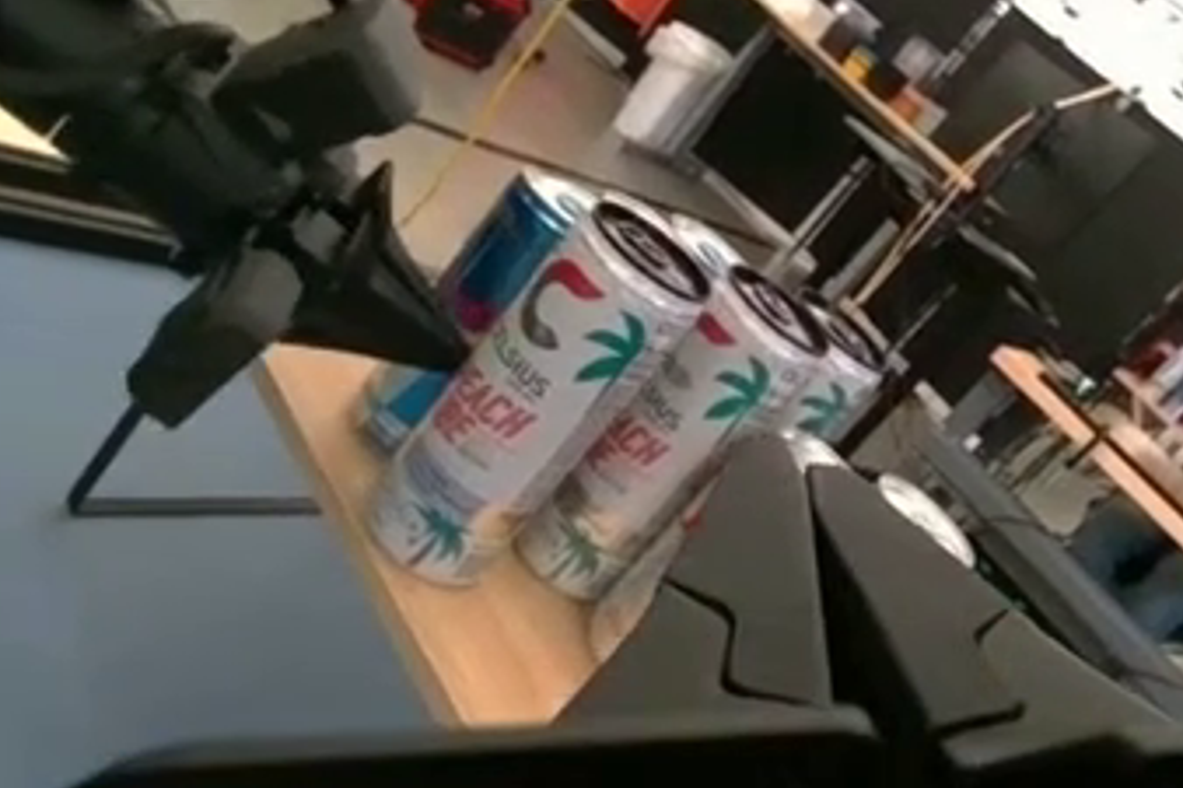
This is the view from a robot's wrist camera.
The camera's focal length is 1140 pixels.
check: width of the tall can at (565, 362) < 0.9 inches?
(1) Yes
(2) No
2
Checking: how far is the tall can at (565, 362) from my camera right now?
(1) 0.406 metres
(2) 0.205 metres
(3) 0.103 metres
1
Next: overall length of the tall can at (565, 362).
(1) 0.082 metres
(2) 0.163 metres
2
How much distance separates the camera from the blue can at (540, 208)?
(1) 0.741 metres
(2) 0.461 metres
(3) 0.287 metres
2
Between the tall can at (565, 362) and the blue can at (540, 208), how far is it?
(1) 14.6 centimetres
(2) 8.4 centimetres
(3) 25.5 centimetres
2
